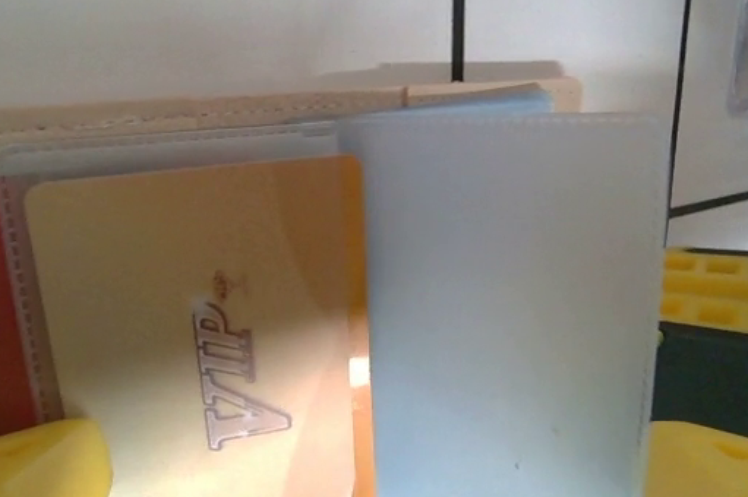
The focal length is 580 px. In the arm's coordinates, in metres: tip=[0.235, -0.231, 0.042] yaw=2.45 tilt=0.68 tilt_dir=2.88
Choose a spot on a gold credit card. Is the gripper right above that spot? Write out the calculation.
Gold credit card: at (192, 366)
Where the gripper would land: (306, 398)
Error right in the image ≈ -0.022 m
Error up in the image ≈ 0.012 m
Image right, in the arm's axes = (cos(yaw), sin(yaw)) = (cos(2.45), sin(2.45)) = (-0.770, 0.638)
Image up, in the arm's axes = (-sin(yaw), cos(yaw)) = (-0.638, -0.770)
Move = error right × image right + error up × image up = -0.022 × (-0.770, 0.638) + 0.012 × (-0.638, -0.770) = (0.009, -0.023) m
Target = tip + move = (0.235, -0.231) + (0.009, -0.023) = (0.244, -0.254) m
Distance to move = √(0.009² + (-0.023)²) = 0.025 m
Lined up (within 0.02 m)? 0.025 ≥ 0.02, so no
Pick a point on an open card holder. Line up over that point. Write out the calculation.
Open card holder: at (192, 114)
Where the gripper would land: (306, 398)
Error right in the image ≈ -0.016 m
Error up in the image ≈ 0.053 m
Image right, in the arm's axes = (cos(yaw), sin(yaw)) = (cos(2.45), sin(2.45)) = (-0.770, 0.638)
Image up, in the arm's axes = (-sin(yaw), cos(yaw)) = (-0.638, -0.770)
Move = error right × image right + error up × image up = -0.016 × (-0.770, 0.638) + 0.053 × (-0.638, -0.770) = (-0.021, -0.051) m
Target = tip + move = (0.235, -0.231) + (-0.021, -0.051) = (0.214, -0.282) m
Distance to move = √((-0.021)² + (-0.051)²) = 0.055 m
Lined up already (within 0.02 m)? 0.055 ≥ 0.02, so no
